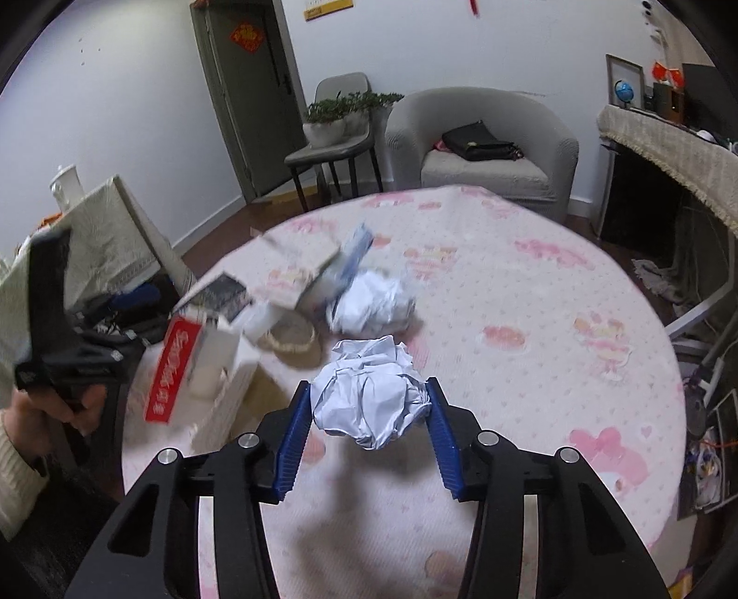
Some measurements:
Estimate the camera's range to the crumpled paper ball @ <368, 393>. Give it in cm. Just the number.
10.4
What's the difference between how far the tablecloth @ <531, 323> is and how far pixel <300, 541> is from the camera (cm)? Just the number.
7.9
Need depth of pixel <369, 400> from the camera. Give it in cm. Just the number.
10.2
Distance from camera: which is greater, pixel <597, 192> or pixel <260, 146>?
pixel <260, 146>
